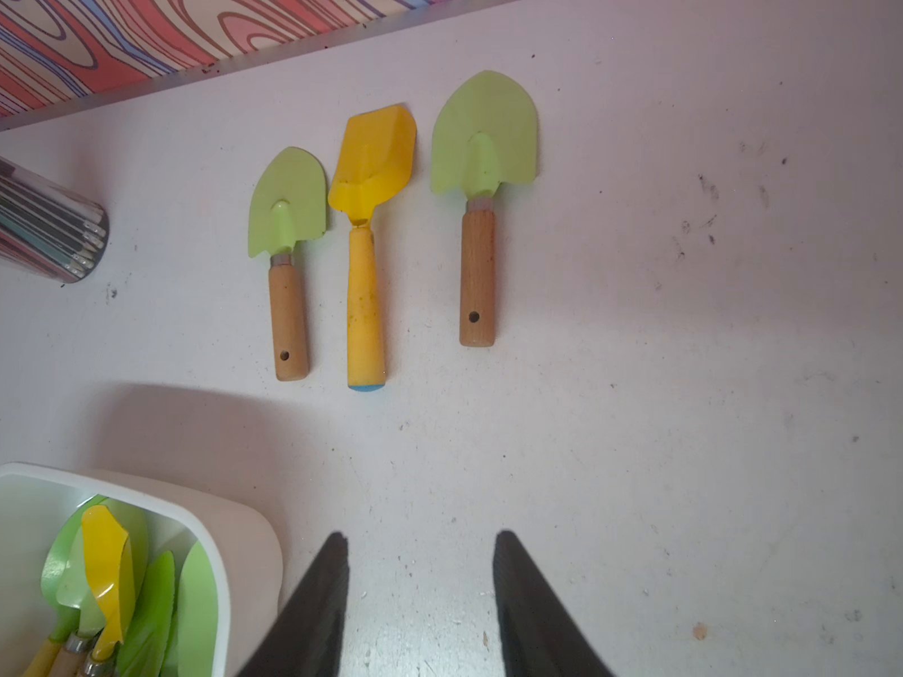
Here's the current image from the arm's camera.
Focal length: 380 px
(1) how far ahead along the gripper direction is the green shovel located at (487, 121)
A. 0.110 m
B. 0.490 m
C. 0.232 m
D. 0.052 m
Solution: C
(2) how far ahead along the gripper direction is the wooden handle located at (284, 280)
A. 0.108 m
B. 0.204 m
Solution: B
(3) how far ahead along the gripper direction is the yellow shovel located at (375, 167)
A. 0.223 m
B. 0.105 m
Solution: A
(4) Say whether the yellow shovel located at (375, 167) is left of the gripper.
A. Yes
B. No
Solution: A
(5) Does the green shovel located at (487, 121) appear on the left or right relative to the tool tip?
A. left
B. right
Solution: B
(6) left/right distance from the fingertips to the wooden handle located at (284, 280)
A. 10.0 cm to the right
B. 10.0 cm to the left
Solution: B
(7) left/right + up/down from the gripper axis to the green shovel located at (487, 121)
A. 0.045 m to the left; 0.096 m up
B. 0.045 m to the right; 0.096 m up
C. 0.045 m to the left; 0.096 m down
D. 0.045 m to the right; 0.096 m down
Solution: B
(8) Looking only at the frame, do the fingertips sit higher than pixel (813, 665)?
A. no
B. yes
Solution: B
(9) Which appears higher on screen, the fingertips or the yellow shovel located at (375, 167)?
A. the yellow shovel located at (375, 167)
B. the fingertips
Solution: A
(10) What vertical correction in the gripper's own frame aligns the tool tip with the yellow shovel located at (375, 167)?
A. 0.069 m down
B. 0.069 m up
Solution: B
